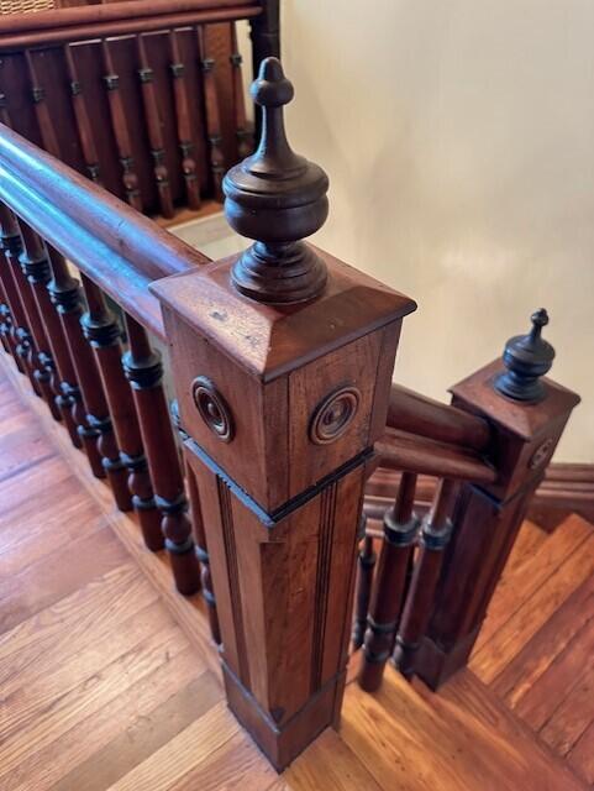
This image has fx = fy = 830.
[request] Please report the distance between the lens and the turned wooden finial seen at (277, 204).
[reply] About 0.648 m
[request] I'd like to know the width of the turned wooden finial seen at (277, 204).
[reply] About 0.081 m
